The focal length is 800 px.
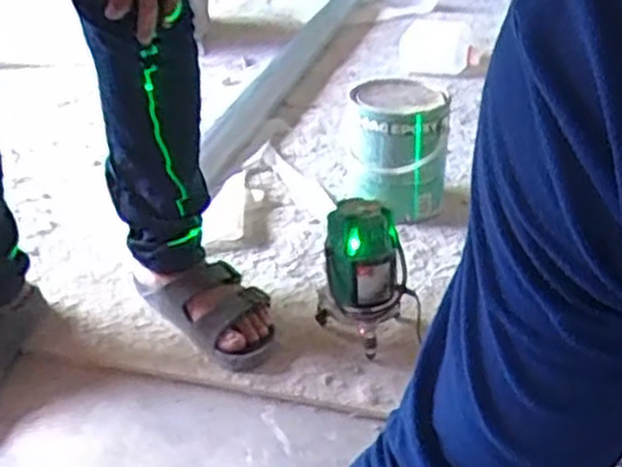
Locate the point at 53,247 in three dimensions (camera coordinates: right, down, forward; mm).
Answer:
(-399, 23, 1280)

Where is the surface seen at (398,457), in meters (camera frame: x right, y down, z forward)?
(0.043, 0.111, 0.391)

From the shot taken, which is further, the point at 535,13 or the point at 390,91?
the point at 390,91

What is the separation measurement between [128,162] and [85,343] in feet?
0.800

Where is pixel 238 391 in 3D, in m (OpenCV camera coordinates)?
(-0.089, 0.195, 0.991)

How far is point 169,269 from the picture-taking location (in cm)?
109.0

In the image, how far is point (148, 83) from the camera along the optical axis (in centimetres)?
102.9

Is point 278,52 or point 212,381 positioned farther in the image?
point 278,52

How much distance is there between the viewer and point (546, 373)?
0.296 meters

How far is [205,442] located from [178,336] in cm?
19.0

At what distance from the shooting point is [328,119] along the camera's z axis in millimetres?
1840

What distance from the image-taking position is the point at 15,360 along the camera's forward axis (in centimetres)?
103.4

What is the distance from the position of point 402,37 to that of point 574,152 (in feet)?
7.577

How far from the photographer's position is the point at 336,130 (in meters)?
1.759

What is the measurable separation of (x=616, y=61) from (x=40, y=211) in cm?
130.5

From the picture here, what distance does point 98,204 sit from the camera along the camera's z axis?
1.393 m

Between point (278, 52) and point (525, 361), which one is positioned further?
point (278, 52)

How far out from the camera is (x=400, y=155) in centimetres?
130.3

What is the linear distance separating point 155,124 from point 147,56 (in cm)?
8.9

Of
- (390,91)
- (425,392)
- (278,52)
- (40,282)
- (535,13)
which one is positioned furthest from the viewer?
(278,52)

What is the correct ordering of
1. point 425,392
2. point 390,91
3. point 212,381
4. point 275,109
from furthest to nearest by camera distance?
point 275,109
point 390,91
point 212,381
point 425,392

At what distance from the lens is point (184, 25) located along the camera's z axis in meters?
1.074

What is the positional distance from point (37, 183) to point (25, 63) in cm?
64.4
